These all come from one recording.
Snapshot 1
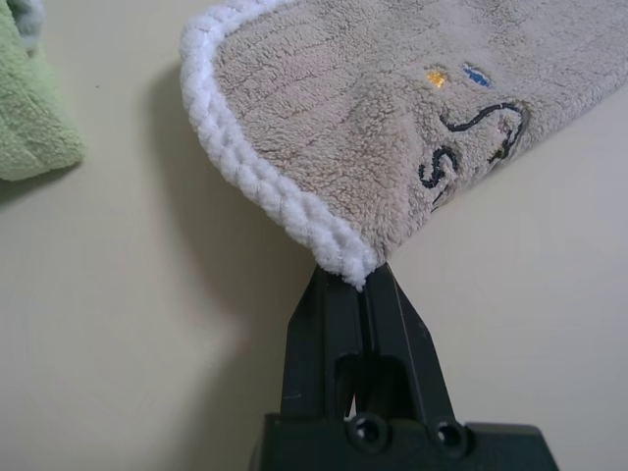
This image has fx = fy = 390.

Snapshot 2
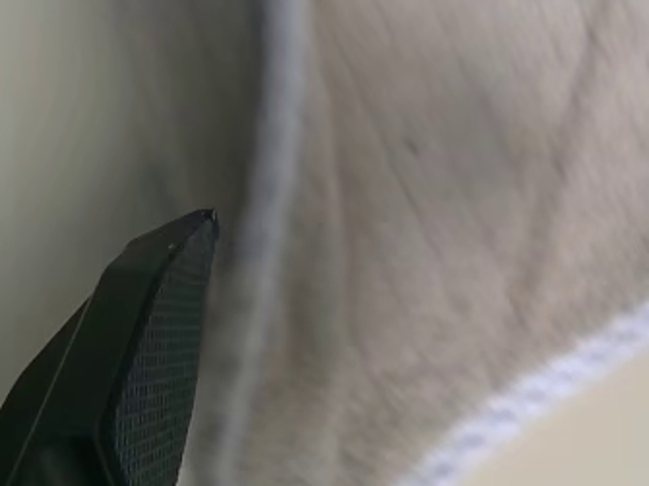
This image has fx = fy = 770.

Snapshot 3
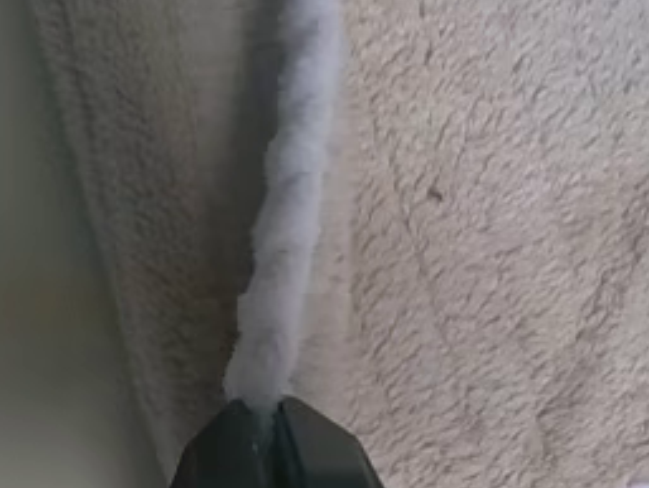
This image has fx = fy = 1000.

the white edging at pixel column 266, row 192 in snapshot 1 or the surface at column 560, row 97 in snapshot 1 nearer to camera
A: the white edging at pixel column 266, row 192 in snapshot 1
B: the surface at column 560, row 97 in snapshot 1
A: the white edging at pixel column 266, row 192 in snapshot 1
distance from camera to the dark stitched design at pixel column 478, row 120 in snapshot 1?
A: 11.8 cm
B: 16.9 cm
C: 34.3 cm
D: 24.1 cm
A: 11.8 cm
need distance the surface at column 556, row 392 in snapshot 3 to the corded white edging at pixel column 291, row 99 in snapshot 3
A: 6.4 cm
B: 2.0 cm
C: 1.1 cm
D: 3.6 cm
A: 6.4 cm
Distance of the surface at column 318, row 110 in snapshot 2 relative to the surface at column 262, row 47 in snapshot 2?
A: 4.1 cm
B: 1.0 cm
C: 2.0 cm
C: 2.0 cm
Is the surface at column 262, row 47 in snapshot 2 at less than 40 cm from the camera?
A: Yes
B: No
A: Yes
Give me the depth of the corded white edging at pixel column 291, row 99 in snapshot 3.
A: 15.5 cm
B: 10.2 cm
A: 15.5 cm
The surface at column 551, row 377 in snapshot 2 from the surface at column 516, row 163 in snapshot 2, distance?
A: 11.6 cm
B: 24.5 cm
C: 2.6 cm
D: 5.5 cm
D: 5.5 cm
